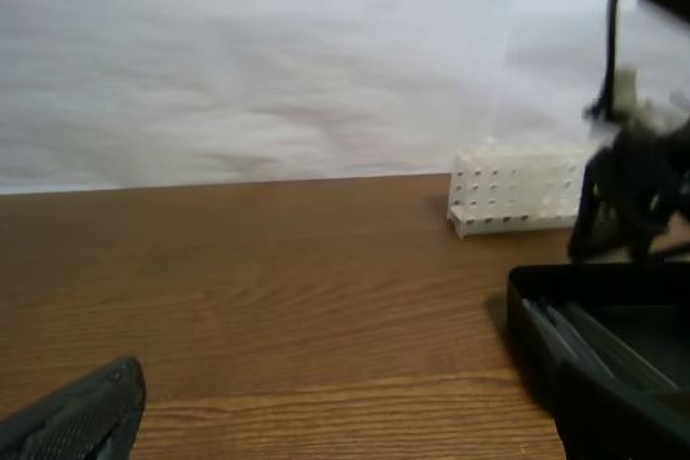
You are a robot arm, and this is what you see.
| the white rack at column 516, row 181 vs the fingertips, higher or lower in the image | higher |
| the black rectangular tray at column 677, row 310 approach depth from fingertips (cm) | 24.5 |
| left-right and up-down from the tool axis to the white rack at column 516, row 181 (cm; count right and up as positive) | (+16.5, -8.6) |
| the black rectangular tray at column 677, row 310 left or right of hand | right |
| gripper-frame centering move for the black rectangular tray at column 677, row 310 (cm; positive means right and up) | (+28.1, -15.6) |
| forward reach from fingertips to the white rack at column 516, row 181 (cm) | 37.7 |
